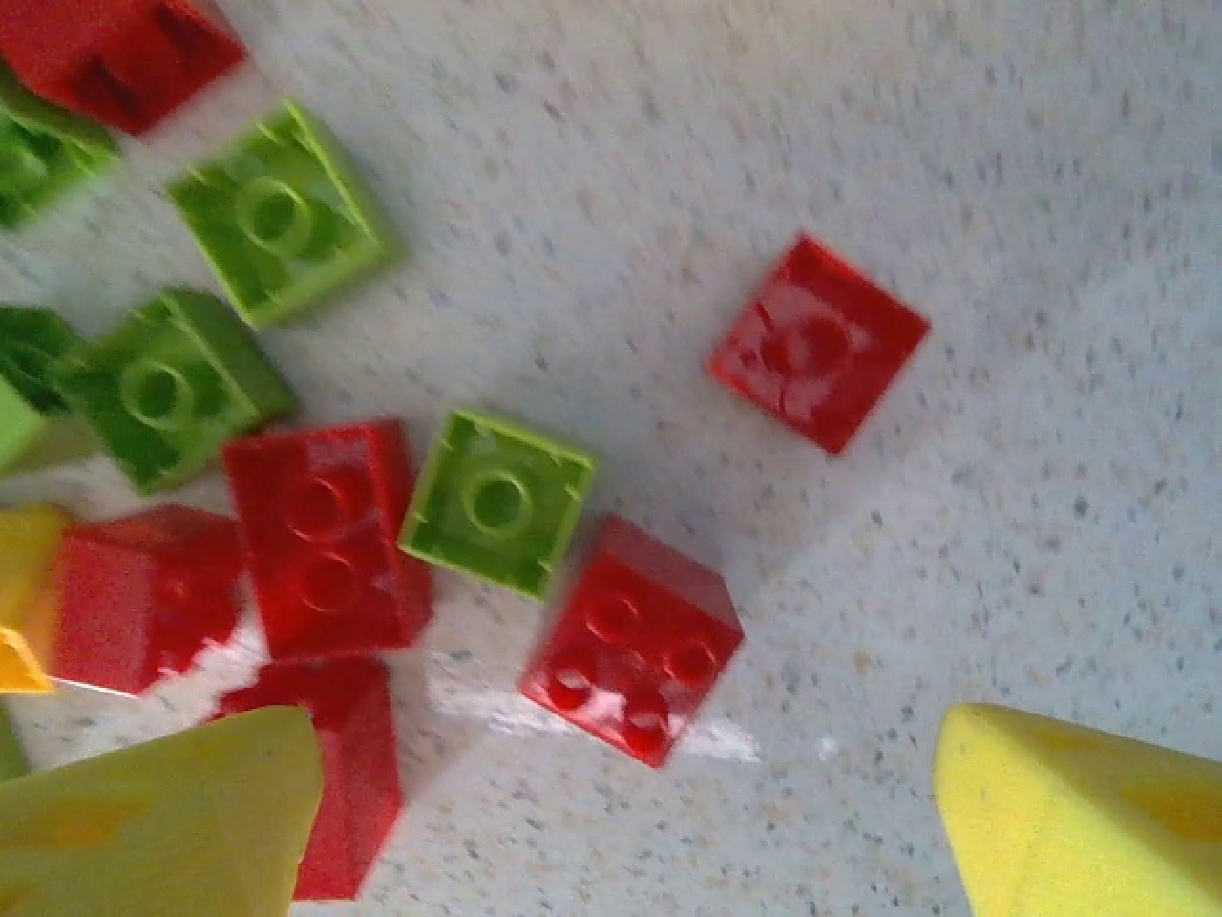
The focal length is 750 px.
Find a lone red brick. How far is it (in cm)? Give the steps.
Location: (820, 344)
Edge pixels: (770, 411), (866, 277)
Apparent span = √((866 - 770)² + (411 - 277)²) = 165 px
Actual span ≈ 3.1 cm
Depth = focal length · actual span / apparent span = 750 · 3.1 / 165 = 14.1 cm
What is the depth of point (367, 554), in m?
0.155
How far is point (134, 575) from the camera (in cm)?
14.7
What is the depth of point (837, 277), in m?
0.142
